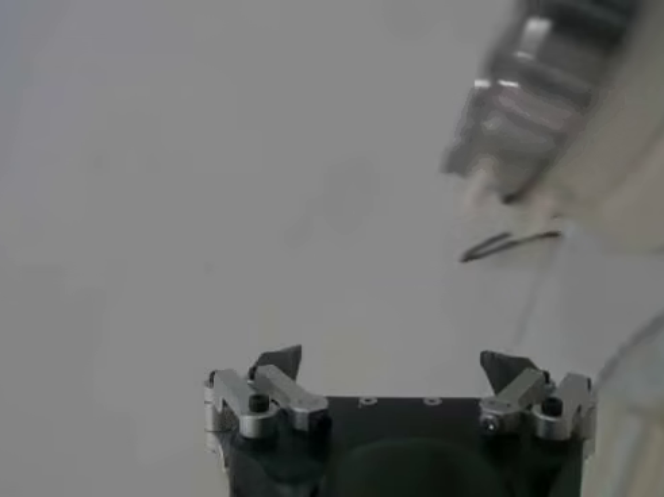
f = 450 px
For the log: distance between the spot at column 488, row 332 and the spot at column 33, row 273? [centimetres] About 68.3 centimetres.
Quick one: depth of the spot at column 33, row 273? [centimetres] Looks like 69.0 centimetres.
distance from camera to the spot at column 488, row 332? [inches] Maybe 25.6 inches.
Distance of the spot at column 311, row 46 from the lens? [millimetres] The depth is 677 millimetres.
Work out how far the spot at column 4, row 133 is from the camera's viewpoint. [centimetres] About 69.5 centimetres.
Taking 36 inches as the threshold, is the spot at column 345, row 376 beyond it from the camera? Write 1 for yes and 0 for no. 0
